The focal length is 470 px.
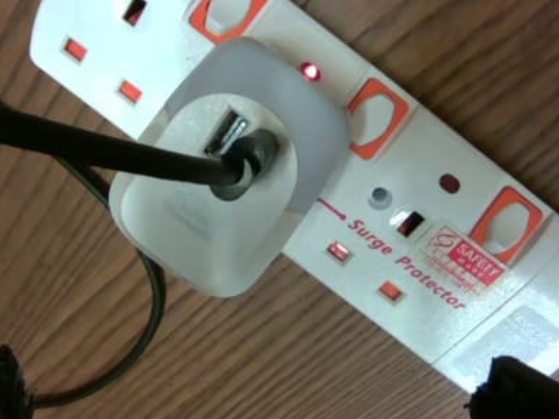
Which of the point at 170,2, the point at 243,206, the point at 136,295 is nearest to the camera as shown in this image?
the point at 243,206

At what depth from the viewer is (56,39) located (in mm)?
146

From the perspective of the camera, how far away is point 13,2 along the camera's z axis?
0.170m

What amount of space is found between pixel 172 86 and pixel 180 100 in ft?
0.109

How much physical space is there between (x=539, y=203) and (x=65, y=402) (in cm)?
22.8

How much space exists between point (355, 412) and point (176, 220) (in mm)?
134

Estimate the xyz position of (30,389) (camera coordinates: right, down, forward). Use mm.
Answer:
(-128, 92, 232)

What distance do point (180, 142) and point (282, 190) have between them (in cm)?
2.8

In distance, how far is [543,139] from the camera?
0.159 metres

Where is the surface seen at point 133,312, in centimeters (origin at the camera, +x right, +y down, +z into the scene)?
(-6.6, 4.6, 20.7)

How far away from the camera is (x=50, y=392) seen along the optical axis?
230mm

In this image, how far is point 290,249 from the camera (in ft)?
0.518

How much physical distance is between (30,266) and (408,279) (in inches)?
6.49

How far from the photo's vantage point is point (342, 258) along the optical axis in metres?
0.155

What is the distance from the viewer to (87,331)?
0.703 ft

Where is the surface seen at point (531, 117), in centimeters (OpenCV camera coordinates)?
(8.4, -3.1, 15.8)

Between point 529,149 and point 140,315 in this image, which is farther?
point 140,315

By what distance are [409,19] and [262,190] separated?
8.4 cm

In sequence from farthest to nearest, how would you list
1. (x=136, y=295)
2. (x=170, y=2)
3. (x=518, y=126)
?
(x=136, y=295)
(x=518, y=126)
(x=170, y=2)

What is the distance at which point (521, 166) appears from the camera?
16.3 cm

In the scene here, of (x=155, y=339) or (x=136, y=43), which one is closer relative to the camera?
(x=136, y=43)

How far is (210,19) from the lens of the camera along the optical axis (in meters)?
0.139

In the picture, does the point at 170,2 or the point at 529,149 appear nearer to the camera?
the point at 170,2
